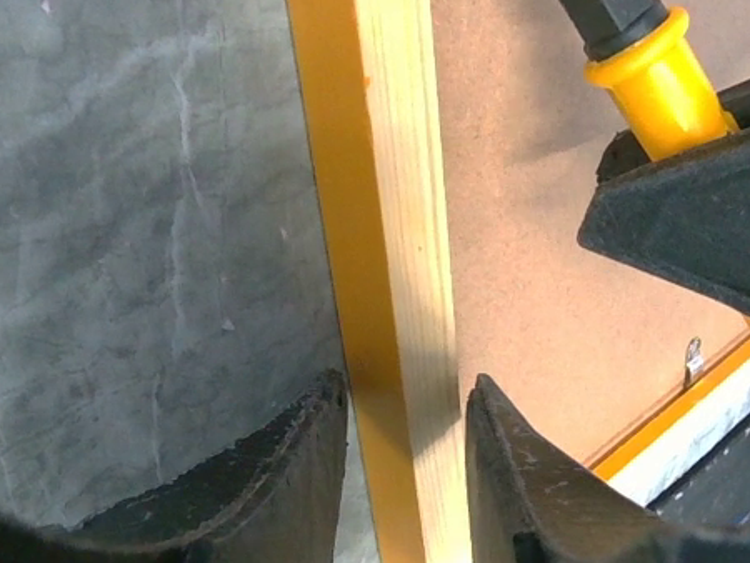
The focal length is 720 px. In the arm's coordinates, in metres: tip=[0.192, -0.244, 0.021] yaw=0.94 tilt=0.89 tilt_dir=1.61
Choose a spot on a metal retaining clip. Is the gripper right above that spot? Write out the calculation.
Metal retaining clip: pixel (692, 360)
Where the gripper would land: (405, 385)
Error right in the image ≈ 0.141 m
Error up in the image ≈ -0.043 m, ignoring height (the point only appears above the landing spot because of the viewpoint)
Image right, in the arm's axes = (cos(yaw), sin(yaw)) = (cos(0.94), sin(0.94)) = (0.590, 0.808)
Image up, in the arm's axes = (-sin(yaw), cos(yaw)) = (-0.808, 0.590)
Move = error right × image right + error up × image up = 0.141 × (0.590, 0.808) + (-0.043) × (-0.808, 0.590) = (0.118, 0.089) m
New position = tip + move = (0.192, -0.244) + (0.118, 0.089) = (0.310, -0.155) m
Distance to move = √(0.118² + 0.089²) = 0.148 m
Lined up (within 0.02 m)? 0.148 ≥ 0.02, so no
